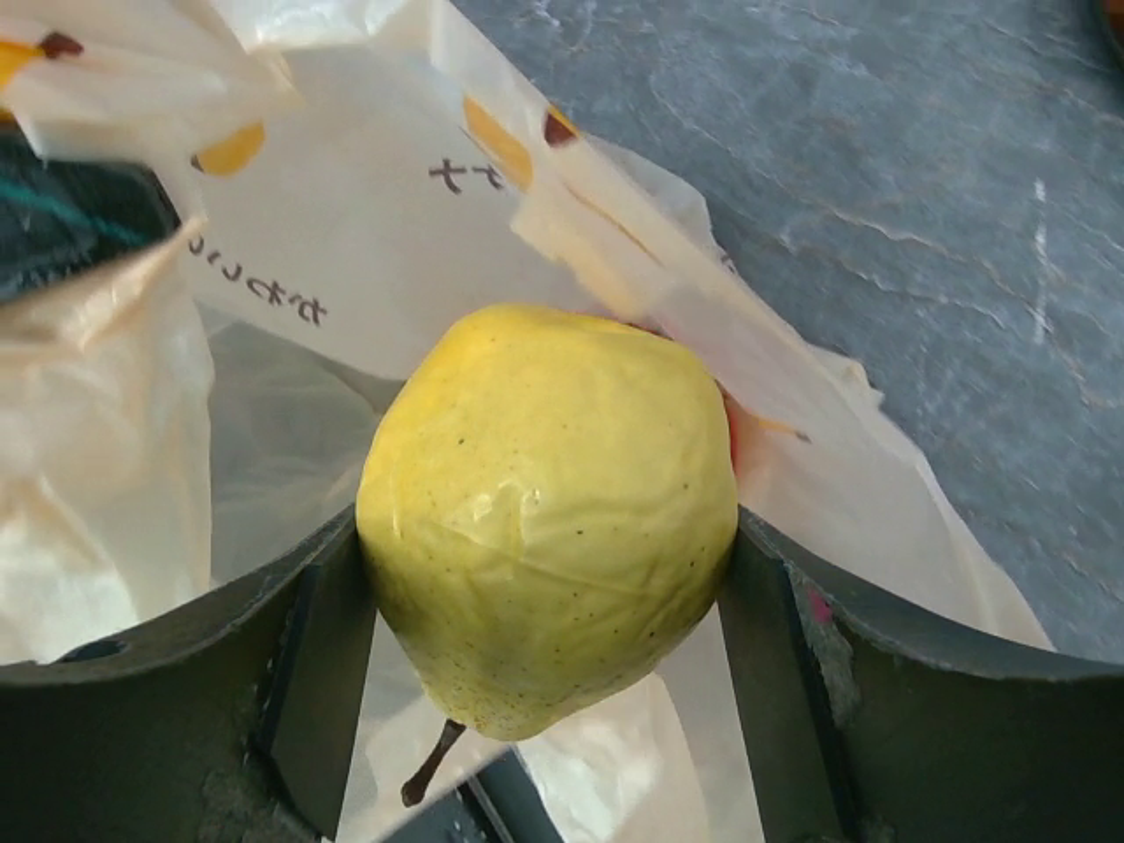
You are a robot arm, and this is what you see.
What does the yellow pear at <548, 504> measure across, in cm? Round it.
Something like 7 cm.
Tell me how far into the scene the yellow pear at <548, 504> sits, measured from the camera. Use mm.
Roughly 105 mm.
